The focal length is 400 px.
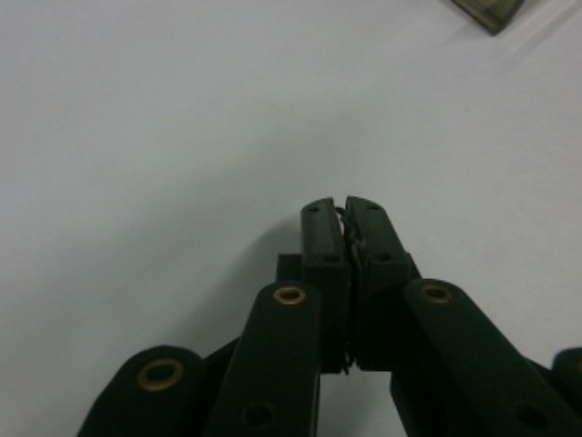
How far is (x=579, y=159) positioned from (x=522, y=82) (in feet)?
0.114

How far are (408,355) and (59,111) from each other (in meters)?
0.131

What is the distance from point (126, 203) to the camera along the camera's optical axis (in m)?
0.121

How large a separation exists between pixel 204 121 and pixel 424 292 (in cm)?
9.3

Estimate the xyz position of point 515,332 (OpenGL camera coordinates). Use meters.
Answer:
(0.063, -0.032, -0.109)

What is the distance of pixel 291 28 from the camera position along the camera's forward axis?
150 mm

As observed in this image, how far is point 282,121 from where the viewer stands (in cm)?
13.4

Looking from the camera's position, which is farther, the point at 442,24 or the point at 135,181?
the point at 442,24

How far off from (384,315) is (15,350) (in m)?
0.096

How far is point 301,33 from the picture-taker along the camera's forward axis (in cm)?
14.9

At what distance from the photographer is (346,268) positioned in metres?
0.076

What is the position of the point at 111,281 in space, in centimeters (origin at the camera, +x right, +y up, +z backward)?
(-5.0, -1.8, -11.2)

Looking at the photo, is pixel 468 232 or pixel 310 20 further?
pixel 310 20

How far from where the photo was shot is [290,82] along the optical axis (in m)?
0.140

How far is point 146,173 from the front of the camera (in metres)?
0.125

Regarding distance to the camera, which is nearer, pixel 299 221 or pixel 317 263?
pixel 317 263

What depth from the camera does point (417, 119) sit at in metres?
0.136

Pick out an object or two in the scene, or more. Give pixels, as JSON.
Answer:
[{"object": "small thin ring", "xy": [350, 239]}]
